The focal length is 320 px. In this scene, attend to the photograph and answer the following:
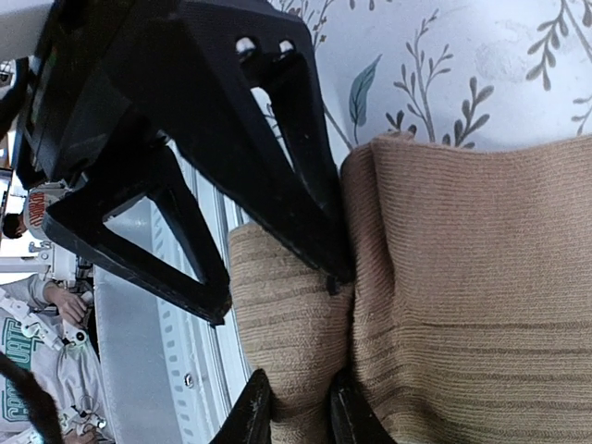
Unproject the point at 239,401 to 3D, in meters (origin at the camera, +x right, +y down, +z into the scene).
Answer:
(-0.015, 0.047, 0.072)

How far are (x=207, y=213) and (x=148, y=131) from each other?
0.247 feet

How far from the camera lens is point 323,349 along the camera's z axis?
0.080 m

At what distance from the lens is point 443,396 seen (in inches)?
2.77

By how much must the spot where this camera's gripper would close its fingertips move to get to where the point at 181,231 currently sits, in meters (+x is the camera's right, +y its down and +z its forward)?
(-0.049, -0.047, 0.030)

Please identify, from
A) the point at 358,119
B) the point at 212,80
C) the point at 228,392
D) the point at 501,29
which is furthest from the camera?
the point at 228,392

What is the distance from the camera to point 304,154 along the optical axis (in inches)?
3.58

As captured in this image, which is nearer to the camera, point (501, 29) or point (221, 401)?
point (501, 29)

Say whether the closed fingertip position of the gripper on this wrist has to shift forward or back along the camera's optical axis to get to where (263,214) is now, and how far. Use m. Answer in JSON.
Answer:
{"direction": "back", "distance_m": 0.026}

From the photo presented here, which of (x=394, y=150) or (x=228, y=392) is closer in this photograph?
(x=394, y=150)

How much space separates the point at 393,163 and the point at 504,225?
0.033 m

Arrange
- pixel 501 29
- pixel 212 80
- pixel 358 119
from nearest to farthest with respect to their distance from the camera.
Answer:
pixel 212 80
pixel 501 29
pixel 358 119

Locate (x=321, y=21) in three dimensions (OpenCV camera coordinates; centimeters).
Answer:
(1.1, -9.2, 12.7)

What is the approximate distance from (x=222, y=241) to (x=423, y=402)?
0.126 m

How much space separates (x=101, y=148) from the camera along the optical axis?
8.2cm

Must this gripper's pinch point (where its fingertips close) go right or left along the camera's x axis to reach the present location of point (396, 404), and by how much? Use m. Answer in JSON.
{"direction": "right", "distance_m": 0.029}

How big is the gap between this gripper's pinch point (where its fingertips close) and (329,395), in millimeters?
15

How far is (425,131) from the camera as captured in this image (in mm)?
88

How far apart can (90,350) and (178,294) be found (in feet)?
2.684

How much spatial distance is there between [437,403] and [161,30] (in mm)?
106

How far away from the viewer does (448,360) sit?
0.071m

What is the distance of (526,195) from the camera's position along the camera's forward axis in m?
0.061

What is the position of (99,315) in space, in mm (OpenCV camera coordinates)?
(-356, 173, 472)

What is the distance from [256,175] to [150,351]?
0.249 meters

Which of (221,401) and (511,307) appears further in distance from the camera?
(221,401)

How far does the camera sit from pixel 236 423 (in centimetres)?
6.2

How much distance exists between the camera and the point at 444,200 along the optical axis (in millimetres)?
73
